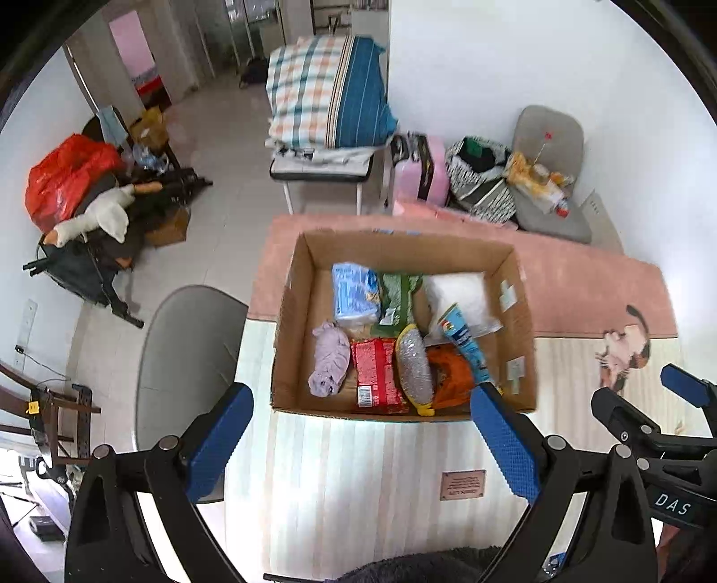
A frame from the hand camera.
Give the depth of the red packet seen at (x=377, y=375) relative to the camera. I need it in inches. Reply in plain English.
Looks like 15.0 inches.
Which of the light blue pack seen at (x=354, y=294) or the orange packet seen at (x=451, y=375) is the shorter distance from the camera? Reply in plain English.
That's the orange packet.
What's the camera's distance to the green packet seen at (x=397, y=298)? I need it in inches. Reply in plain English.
That's 16.5 inches.
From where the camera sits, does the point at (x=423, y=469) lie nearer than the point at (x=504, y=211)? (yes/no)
yes
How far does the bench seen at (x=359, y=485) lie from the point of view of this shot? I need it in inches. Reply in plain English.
The camera is 14.0 inches from the bench seen at (x=359, y=485).
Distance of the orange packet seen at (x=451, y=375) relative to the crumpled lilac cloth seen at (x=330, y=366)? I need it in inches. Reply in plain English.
Straight line: 6.7 inches.
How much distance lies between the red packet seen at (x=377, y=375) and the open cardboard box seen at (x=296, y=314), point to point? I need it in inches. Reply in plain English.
Close to 5.8 inches.
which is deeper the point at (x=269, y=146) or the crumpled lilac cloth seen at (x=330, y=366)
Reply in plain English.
The point at (x=269, y=146) is the farther one.
